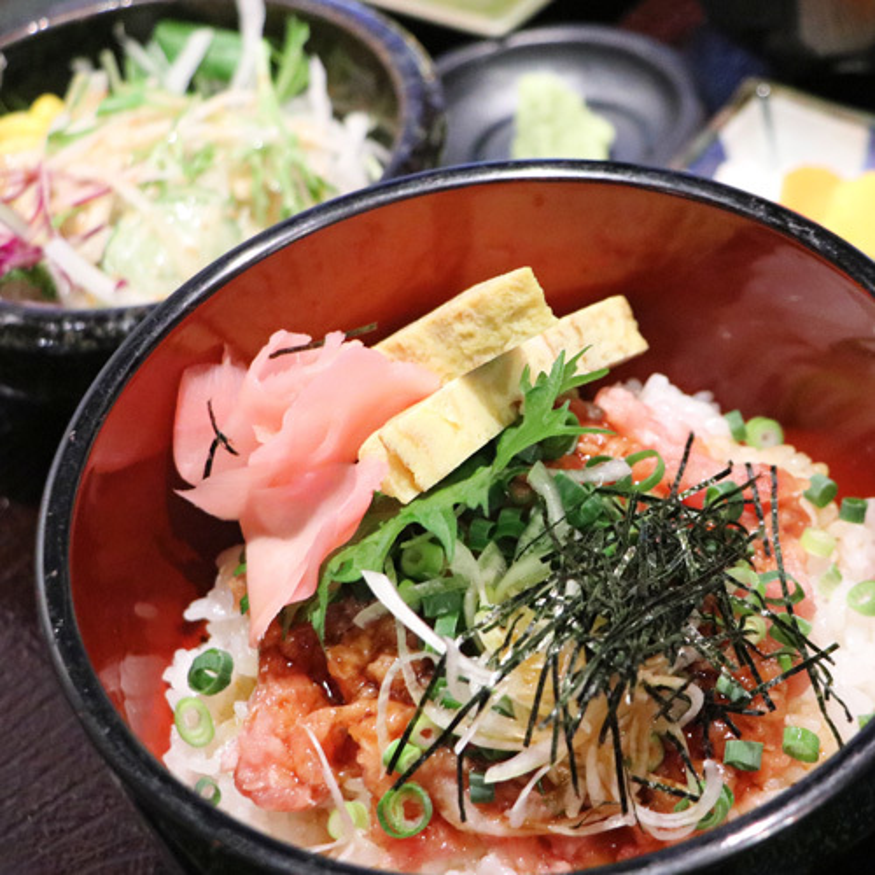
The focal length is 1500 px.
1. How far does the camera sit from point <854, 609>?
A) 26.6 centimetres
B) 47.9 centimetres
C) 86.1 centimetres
A
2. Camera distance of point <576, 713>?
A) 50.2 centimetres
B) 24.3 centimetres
B
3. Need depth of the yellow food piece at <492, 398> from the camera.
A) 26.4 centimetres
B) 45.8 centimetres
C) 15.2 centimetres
A
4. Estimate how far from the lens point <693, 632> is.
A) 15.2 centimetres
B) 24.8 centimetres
B
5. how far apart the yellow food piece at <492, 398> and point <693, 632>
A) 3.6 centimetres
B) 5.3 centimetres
B
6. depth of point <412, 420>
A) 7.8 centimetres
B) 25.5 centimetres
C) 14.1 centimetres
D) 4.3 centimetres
B
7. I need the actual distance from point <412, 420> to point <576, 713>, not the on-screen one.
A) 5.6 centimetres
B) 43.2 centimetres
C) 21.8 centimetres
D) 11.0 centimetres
A
